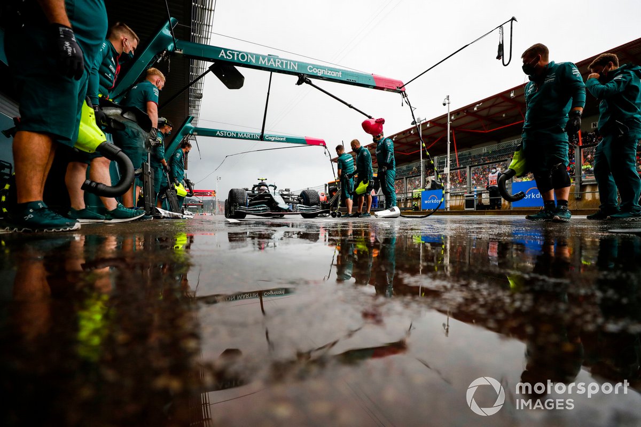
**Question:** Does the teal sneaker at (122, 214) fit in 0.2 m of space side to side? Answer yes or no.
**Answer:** Yes.

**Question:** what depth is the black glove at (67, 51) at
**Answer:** 1.31 m.

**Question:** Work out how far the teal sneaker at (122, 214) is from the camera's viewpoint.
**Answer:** 2.23 m.

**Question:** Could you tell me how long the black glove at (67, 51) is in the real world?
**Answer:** 0.22 m.

